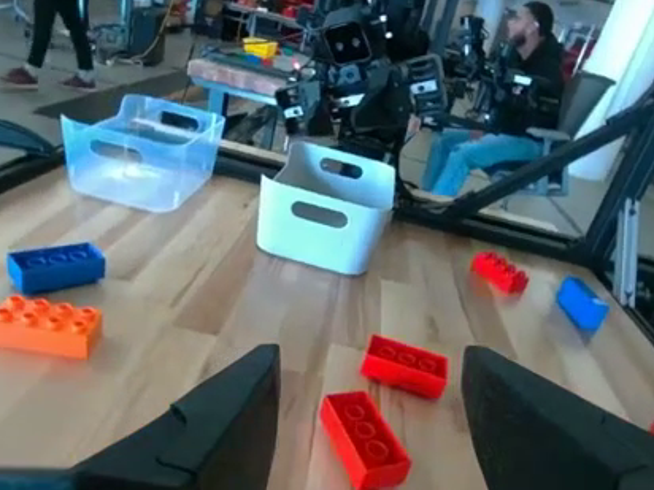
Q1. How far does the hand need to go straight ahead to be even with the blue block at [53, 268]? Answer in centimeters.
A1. Roughly 28 cm ahead of the tips.

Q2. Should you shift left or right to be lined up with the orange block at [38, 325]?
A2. Hmm, left.

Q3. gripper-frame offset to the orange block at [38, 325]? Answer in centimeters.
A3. You'd move 21 cm to the left, 9 cm down and 21 cm forward.

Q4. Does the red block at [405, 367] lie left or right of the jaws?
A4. Going by the photo, right.

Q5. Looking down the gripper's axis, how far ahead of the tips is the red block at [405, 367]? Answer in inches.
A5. It's 10 in.

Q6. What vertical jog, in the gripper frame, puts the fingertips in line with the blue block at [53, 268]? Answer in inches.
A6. In gripper coordinates, the vertical correction needed to align with the blue block at [53, 268] is 3 in down.

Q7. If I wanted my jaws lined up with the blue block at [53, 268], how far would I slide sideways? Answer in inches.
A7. Probably 9 in to the left.

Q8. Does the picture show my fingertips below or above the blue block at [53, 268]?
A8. The fingertips appear below the blue block at [53, 268] in the picture.

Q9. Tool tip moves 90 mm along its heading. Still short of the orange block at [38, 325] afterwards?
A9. Yes.

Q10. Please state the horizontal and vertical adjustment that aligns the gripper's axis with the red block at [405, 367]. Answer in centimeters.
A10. Aligning the claw with the red block at [405, 367] in the tool frame takes 4 cm to the right and 14 cm down.

